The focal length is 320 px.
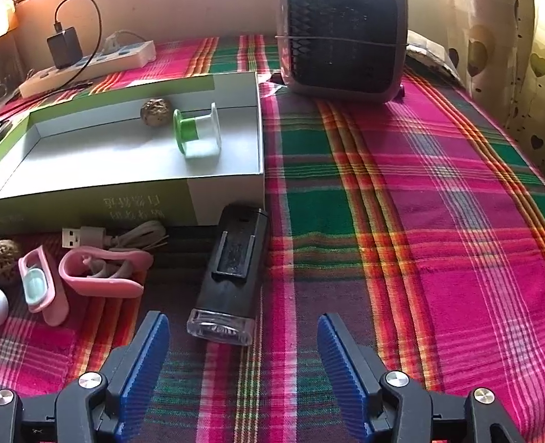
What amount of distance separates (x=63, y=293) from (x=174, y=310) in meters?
0.06

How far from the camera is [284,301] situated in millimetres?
144

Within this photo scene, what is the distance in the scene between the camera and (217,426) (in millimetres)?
103

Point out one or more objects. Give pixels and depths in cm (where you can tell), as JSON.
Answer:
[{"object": "grey fan heater", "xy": [342, 41], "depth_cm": 23.3}, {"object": "black flashlight", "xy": [232, 274], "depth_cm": 12.8}, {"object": "box", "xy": [79, 207], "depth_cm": 15.5}, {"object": "USB cable", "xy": [122, 241]}]

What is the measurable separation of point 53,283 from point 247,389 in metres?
0.11

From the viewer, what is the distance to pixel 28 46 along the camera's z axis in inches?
17.87

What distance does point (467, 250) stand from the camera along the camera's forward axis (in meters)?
0.16

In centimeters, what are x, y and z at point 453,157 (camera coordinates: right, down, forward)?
(15.1, -5.4, 22.7)

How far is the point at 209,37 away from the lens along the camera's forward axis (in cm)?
49.9

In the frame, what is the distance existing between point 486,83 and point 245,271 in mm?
406

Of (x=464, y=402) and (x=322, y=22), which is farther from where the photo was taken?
(x=322, y=22)

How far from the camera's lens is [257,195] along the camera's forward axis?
158mm

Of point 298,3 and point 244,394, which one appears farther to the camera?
point 298,3

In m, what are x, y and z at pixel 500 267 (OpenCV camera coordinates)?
(0.140, 0.025, 0.153)

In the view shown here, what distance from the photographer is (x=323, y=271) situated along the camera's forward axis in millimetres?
155

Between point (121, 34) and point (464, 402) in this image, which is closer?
point (464, 402)

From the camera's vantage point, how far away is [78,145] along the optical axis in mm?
244

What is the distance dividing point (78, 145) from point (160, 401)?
239 millimetres
